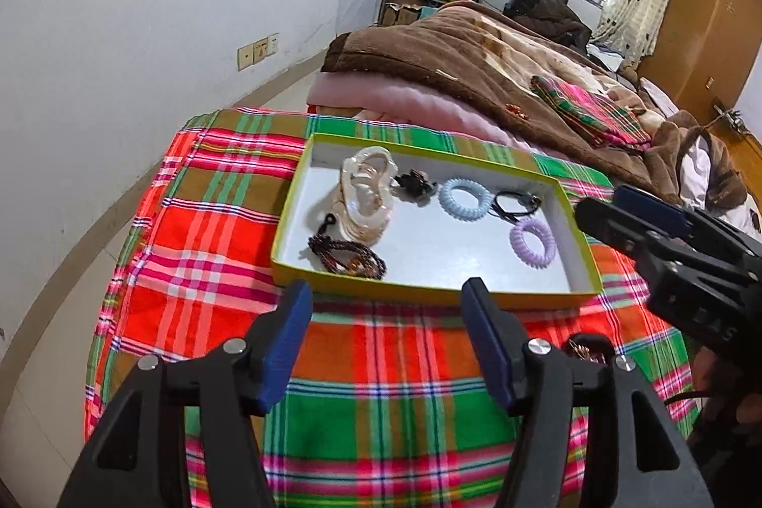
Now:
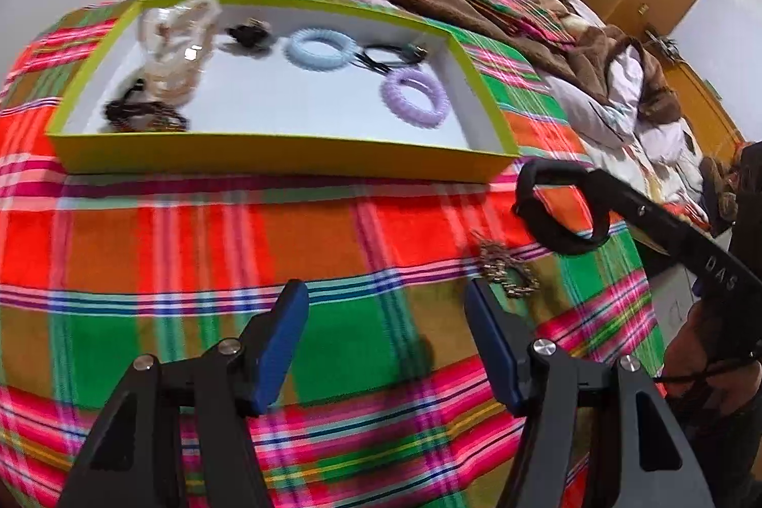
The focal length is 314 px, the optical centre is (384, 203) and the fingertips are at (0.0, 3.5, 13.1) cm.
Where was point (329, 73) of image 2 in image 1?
[474, 222]
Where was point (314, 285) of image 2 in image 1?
[472, 380]
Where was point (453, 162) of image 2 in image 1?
[558, 300]
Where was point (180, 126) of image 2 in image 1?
[377, 266]
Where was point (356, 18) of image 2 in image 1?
[489, 171]
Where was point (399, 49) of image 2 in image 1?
[520, 195]
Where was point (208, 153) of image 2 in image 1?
[405, 295]
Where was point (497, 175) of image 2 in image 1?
[585, 302]
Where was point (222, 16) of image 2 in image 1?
[395, 169]
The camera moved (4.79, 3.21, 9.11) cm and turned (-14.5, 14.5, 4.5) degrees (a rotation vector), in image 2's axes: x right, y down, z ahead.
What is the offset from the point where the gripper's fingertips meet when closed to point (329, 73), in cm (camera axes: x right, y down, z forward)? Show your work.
Match in image 1: (474, 222)
Lens distortion: too large to triangulate
Estimated depth ≈ 21.0 cm
Right of the camera ≈ -3.9 cm
Down from the camera ≈ -9.4 cm
Offset = (right, down, depth) − fingertips = (-3.9, -9.4, 21.0) − (0.0, 3.5, 13.1) = (-3.9, -12.9, 7.9) cm
Between the fingers? no
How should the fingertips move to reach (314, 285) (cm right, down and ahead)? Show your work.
Match in image 1: (472, 380)
Lens distortion: too large to triangulate
Estimated depth ≈ 13.5 cm
Right of the camera ≈ -3.2 cm
Down from the camera ≈ 3.6 cm
Offset = (right, down, depth) − fingertips = (-3.2, 3.6, 13.5) − (0.0, 3.5, 13.1) = (-3.2, 0.1, 0.4) cm
Between the fingers? maybe
